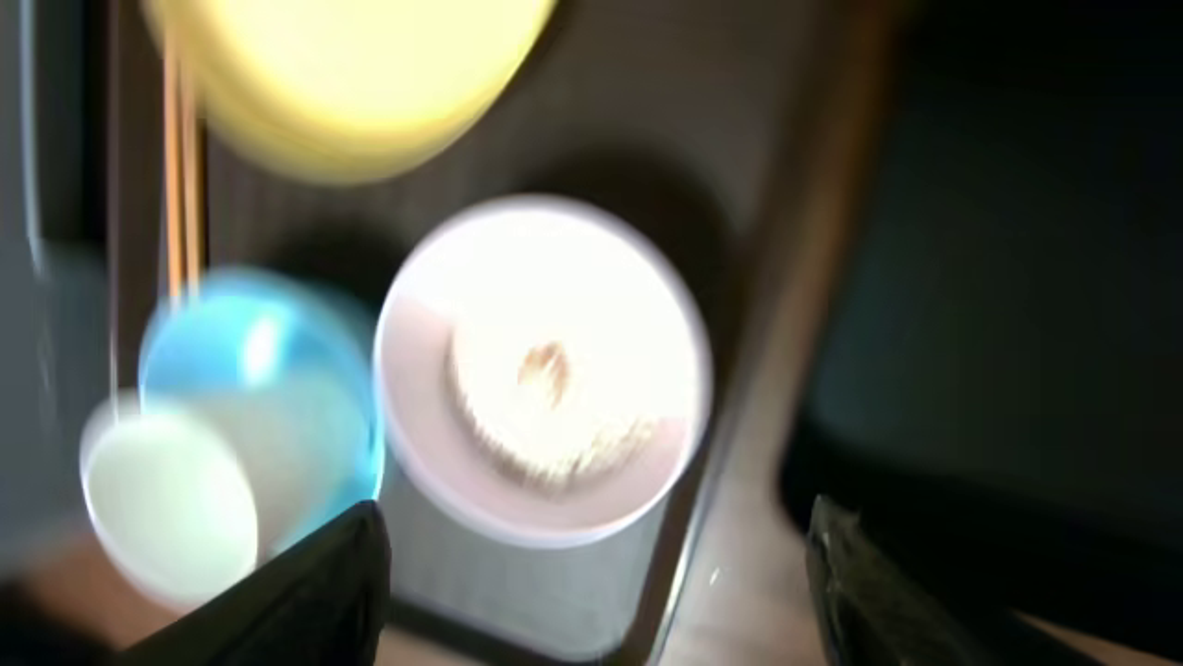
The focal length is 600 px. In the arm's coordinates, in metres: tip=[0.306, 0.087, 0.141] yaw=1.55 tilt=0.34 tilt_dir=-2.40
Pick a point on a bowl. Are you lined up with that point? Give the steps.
Bowl: pixel (531, 246)
Where the gripper would land: (677, 353)
Gap right in the image ~ -0.058 m
Gap up in the image ~ 0.041 m
Image right, in the arm's axes = (cos(yaw), sin(yaw)) = (cos(1.55), sin(1.55)) = (0.021, 1.000)
Image up, in the arm's axes = (-sin(yaw), cos(yaw)) = (-1.000, 0.021)
Move = gap right * image right + gap up * image up = -0.058 * (0.021, 1.000) + 0.041 * (-1.000, 0.021) = (-0.042, -0.057) m
New position = tip + move = (0.306, 0.087) + (-0.042, -0.057) = (0.264, 0.030) m
Distance to move = sqrt((-0.042)**2 + (-0.057)**2) = 0.071 m
Lined up (within 0.02 m)? 0.071 >= 0.02, so no
